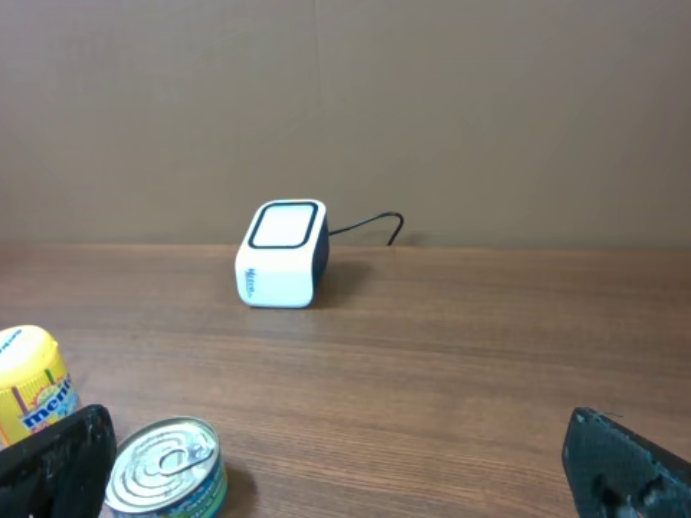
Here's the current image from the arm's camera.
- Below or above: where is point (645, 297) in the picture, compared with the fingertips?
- Above.
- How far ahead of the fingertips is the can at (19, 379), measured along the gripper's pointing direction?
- About 18.1 centimeters.
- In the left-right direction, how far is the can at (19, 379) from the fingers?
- Left by 22.2 centimeters.
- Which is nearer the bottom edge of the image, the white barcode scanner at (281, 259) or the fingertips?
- The fingertips.
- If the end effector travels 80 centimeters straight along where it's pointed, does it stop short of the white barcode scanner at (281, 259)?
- Nope.
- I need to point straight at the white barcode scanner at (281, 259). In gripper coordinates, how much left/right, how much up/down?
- Left by 6.5 centimeters and down by 14.0 centimeters.
